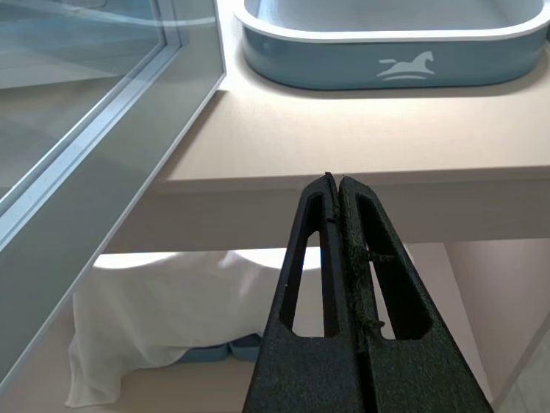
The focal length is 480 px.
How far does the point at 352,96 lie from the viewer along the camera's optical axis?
1.593 ft

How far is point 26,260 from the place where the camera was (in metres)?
0.261

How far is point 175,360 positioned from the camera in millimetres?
788

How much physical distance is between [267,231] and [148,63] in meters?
0.179

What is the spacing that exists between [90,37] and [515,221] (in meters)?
0.455

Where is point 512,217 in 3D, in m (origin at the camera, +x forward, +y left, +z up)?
(0.442, -0.224, -0.011)

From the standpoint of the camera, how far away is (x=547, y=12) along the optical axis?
0.476m

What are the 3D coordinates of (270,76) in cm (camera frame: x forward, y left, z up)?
(50.8, 0.4, 13.6)

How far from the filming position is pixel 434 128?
438mm

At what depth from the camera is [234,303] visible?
69.3 centimetres

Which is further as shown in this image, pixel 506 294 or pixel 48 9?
pixel 506 294

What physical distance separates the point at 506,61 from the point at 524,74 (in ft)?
0.135

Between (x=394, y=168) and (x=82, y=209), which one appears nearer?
(x=82, y=209)

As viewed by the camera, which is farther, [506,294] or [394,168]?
[506,294]

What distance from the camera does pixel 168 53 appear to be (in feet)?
1.393

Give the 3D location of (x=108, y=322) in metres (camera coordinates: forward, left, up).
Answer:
(0.728, 0.251, -0.176)

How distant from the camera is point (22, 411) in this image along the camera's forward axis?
781mm

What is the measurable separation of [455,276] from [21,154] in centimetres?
76.1

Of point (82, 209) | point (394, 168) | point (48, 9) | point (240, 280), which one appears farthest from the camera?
point (240, 280)

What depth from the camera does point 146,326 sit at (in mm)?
729

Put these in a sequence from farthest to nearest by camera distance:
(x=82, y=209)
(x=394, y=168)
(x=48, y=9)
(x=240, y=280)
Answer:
(x=240, y=280) → (x=48, y=9) → (x=394, y=168) → (x=82, y=209)

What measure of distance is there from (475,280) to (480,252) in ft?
0.186

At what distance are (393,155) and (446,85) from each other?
0.426ft
